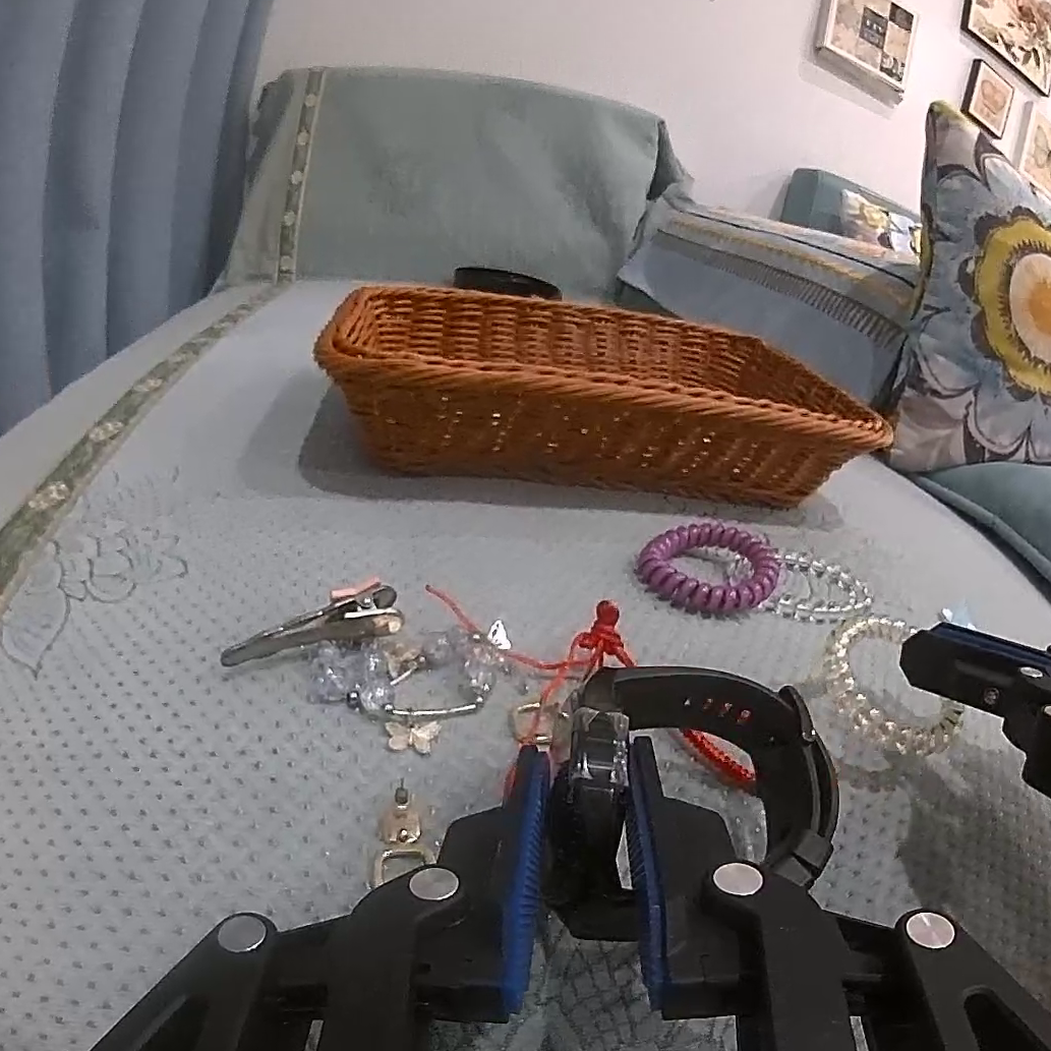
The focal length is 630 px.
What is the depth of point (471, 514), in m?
0.261
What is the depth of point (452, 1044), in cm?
10.0
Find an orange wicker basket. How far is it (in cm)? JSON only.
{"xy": [450, 382], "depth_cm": 22.6}
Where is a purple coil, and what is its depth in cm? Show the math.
Position in the image: (653, 570)
Edges: (637, 560), (779, 573)
Span in pixels = √((779 - 637)² + (573 - 560)²) = 143 px
Physical span ≈ 5.6 cm
Distance from the camera = focal length × physical span / span in pixels = 630 × 5.6 / 143 = 24.7 cm
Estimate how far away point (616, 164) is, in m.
1.003
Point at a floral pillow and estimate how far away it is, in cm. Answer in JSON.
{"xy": [1033, 358], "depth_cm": 43.5}
